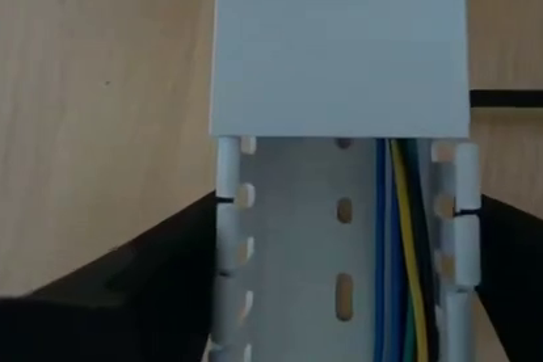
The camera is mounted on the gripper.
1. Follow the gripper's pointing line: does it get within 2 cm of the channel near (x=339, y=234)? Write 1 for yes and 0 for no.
1
